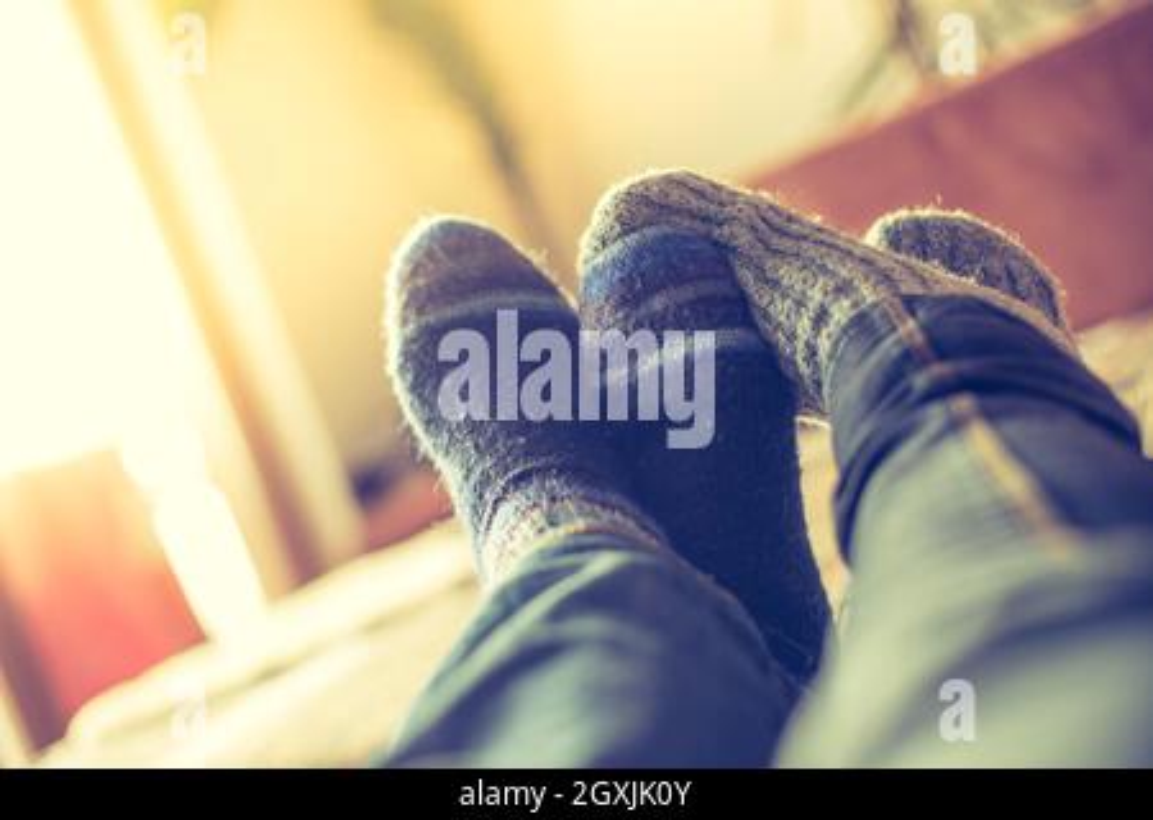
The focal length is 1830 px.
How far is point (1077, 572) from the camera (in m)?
0.71
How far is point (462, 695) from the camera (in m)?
0.86
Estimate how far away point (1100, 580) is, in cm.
70.5
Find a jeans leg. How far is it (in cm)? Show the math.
Location: (603, 670)
Opposite edges: (429, 685), (772, 659)
Size in the image = √((772 - 429)² + (685 - 659)²) = 344 px
Physical size ≈ 16.0 cm
Depth = focal length × physical size / size in the image = 1830 × 16.0 / 344 = 85.1 cm
